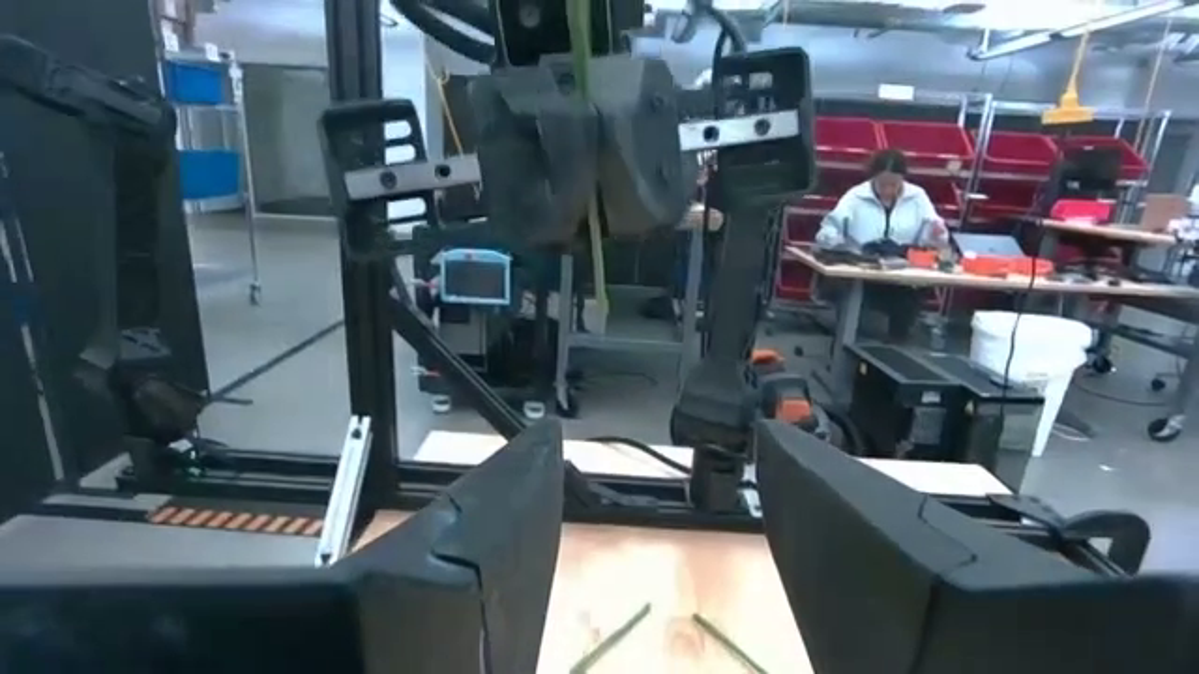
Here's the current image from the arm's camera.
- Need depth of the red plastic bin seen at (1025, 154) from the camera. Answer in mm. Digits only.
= 3789
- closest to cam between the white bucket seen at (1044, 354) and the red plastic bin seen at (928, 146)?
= white bucket
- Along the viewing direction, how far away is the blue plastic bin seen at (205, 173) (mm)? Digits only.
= 3473
